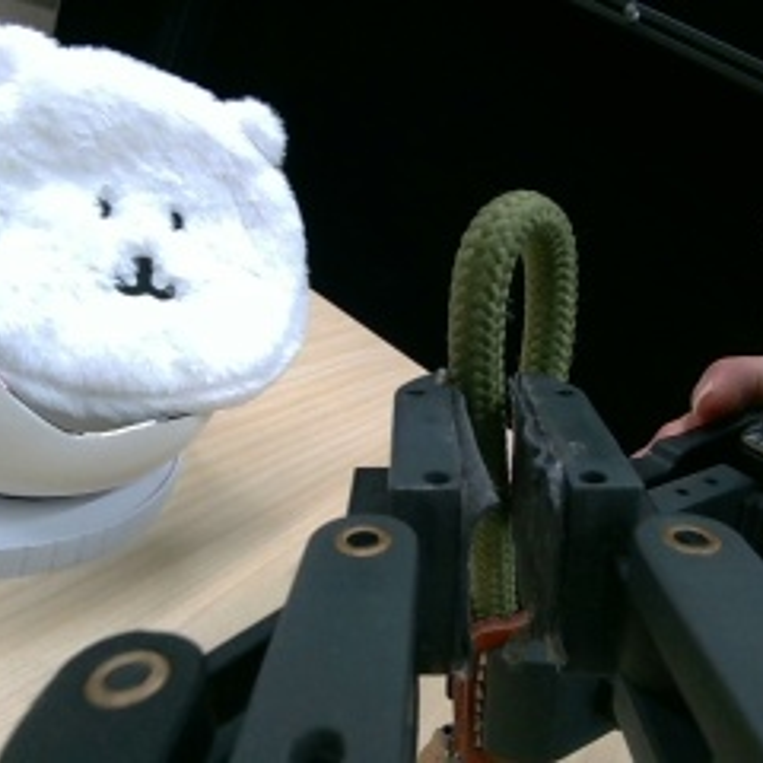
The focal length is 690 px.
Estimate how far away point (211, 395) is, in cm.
26.0
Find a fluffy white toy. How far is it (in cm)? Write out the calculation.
Location: (84, 214)
Opposite edges: (32, 404), (149, 68)
Size in the image = √((149 − 32)² + (404 − 68)²) = 356 px
True size ≈ 12.8 cm
Depth = focal length × true size ÷ size in the image = 690 × 12.8 ÷ 356 = 24.8 cm
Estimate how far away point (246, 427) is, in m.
0.39
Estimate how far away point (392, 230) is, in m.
1.13
